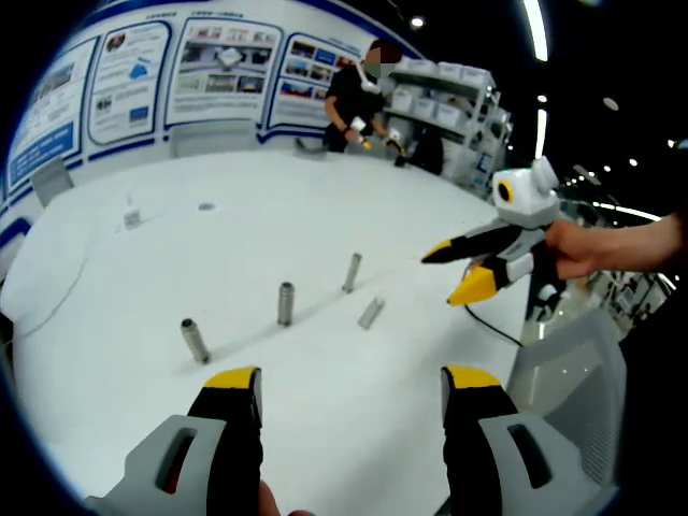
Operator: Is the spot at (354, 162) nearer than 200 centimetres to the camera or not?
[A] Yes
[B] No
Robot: A
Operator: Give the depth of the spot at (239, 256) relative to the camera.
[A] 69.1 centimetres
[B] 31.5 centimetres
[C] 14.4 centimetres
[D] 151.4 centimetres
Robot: B
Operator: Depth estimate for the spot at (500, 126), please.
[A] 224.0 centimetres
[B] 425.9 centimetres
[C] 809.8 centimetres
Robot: A
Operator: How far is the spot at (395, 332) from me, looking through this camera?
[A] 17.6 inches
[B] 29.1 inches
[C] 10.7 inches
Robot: C
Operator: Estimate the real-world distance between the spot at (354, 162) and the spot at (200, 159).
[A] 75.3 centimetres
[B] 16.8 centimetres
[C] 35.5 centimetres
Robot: A
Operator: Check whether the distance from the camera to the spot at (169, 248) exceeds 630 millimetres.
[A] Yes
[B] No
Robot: B
